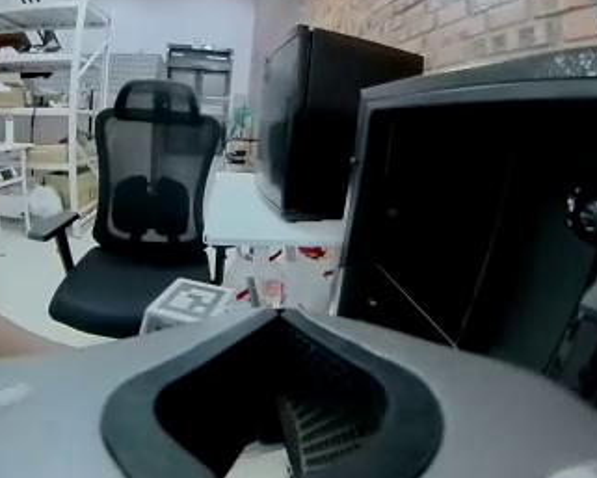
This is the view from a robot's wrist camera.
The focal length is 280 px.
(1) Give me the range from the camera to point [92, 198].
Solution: About 80.4 in
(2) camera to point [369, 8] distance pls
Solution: About 35.4 in
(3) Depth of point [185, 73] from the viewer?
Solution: About 173.0 in
